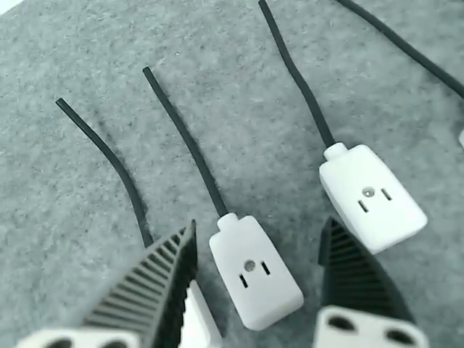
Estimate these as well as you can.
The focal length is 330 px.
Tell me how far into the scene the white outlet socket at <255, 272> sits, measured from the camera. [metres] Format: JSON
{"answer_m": 0.157}
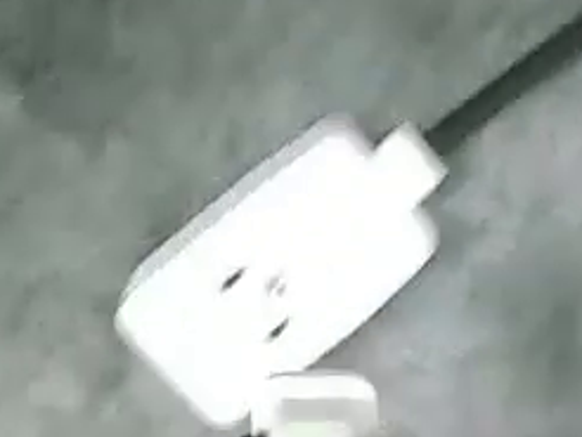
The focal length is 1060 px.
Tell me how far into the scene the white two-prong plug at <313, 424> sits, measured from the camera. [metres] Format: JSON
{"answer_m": 0.131}
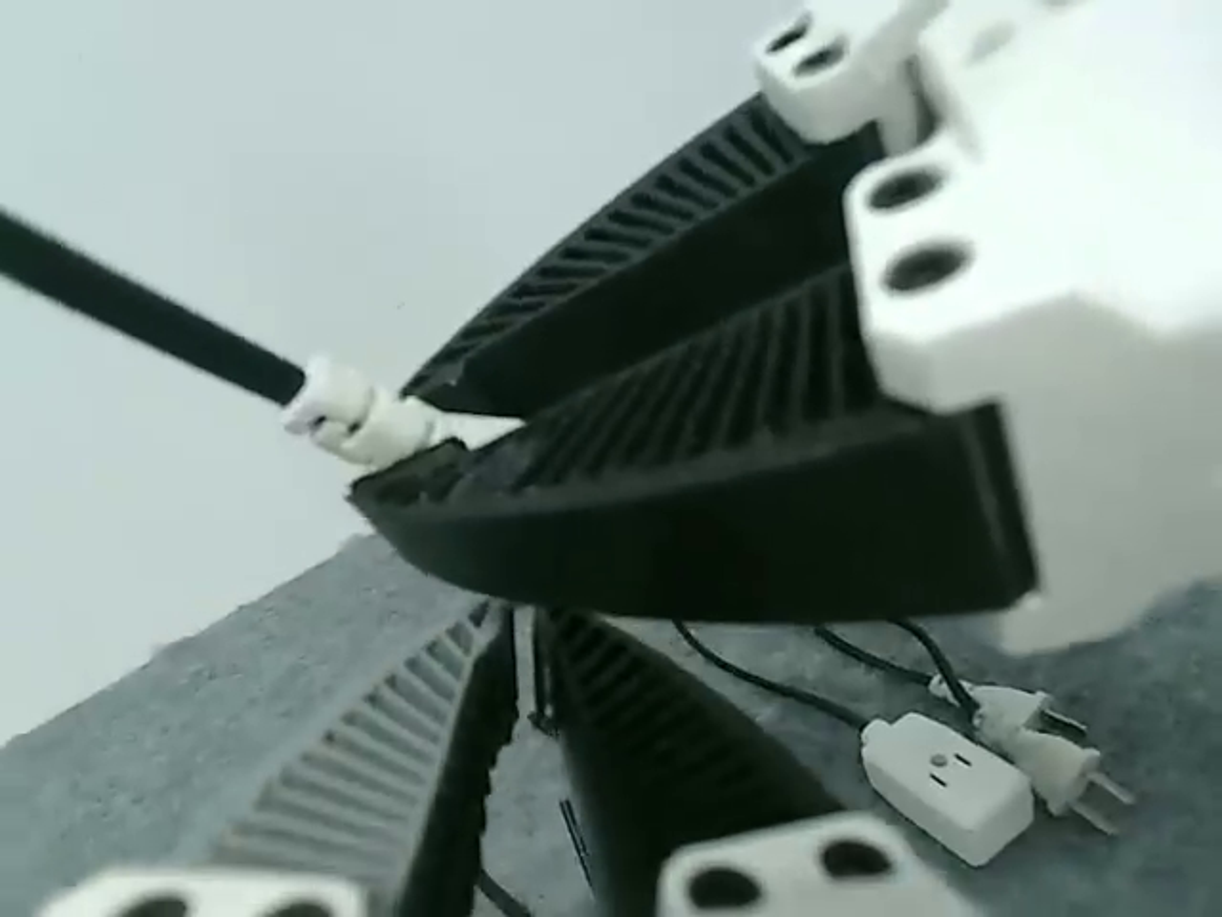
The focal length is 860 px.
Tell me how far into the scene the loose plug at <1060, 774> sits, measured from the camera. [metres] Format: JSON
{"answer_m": 0.288}
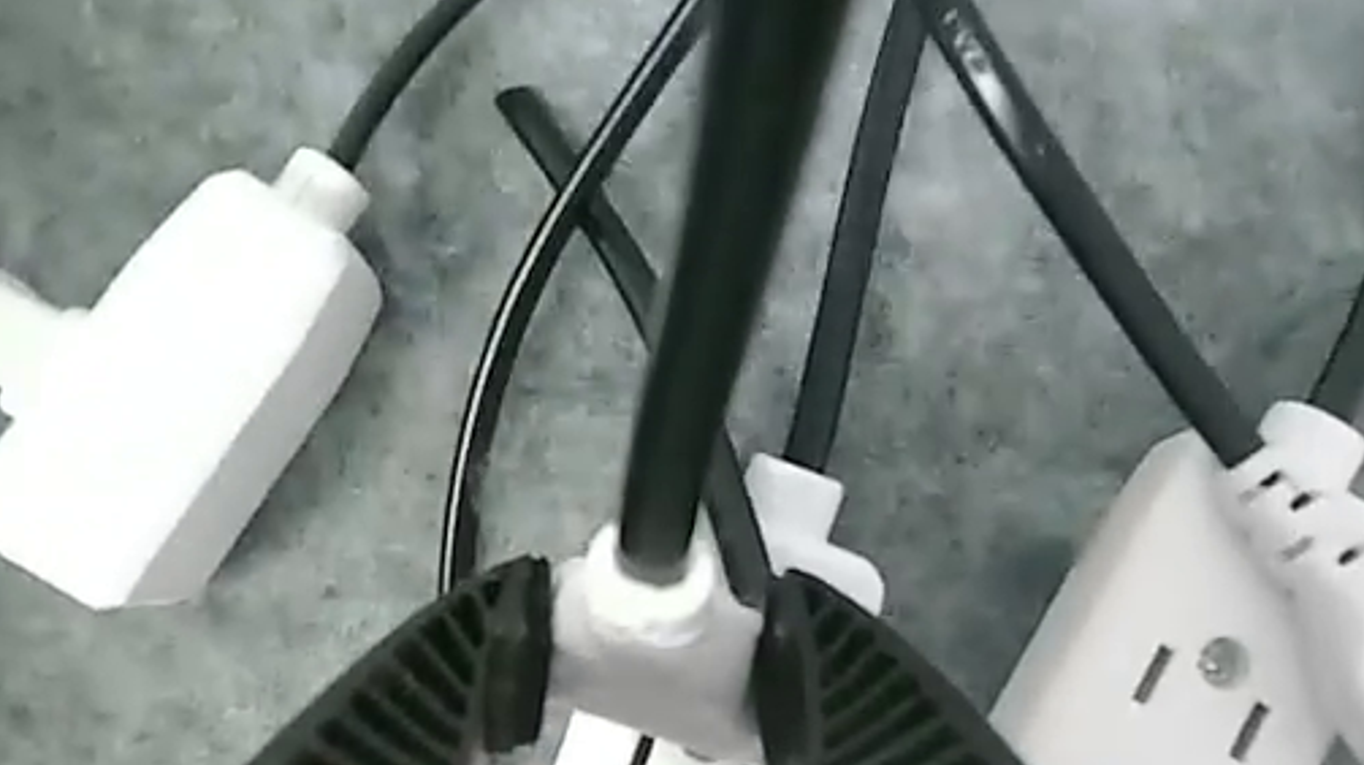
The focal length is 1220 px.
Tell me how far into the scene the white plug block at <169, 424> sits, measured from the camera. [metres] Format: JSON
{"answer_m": 0.133}
